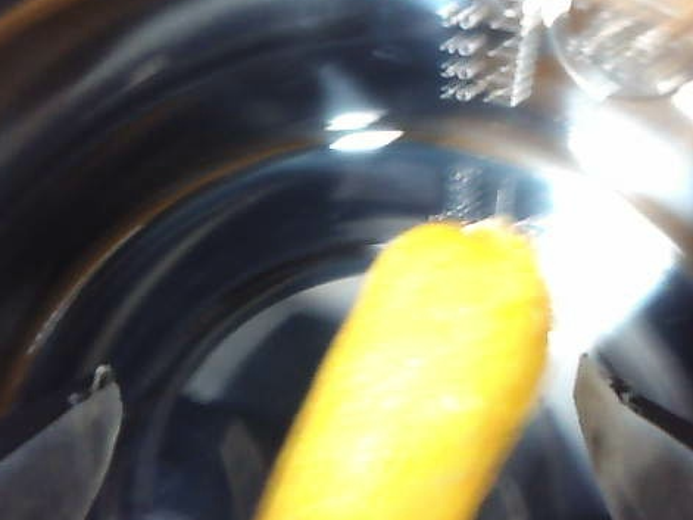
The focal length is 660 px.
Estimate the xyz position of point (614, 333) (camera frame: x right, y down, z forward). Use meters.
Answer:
(0.061, 0.017, 0.150)

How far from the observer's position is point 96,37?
12.7 centimetres

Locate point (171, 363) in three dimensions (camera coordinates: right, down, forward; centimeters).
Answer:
(-4.6, 2.7, 17.6)

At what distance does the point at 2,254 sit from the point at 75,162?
2.4 centimetres

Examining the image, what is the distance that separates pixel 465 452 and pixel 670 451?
3.1cm

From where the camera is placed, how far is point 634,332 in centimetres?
14.7

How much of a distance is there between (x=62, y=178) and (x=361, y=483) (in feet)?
0.29

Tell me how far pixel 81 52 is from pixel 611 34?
97mm

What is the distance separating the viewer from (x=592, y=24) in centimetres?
11.5

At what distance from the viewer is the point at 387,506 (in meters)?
0.11

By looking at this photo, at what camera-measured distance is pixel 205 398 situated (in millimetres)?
180

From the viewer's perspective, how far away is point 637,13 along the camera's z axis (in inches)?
4.34

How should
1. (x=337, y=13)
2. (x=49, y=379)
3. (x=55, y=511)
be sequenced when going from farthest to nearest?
(x=49, y=379) → (x=337, y=13) → (x=55, y=511)

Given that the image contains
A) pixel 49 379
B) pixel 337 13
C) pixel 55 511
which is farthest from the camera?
pixel 49 379

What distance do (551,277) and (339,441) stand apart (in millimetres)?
62

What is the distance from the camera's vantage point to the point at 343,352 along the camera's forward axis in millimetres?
124

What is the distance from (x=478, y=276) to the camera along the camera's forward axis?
0.392 ft

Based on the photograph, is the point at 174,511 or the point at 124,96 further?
the point at 174,511

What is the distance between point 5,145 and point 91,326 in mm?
49

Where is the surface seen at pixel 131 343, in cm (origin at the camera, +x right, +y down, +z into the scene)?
(-5.4, 2.1, 16.8)

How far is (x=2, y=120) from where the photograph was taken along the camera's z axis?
128 mm

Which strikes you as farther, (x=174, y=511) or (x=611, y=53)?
(x=174, y=511)
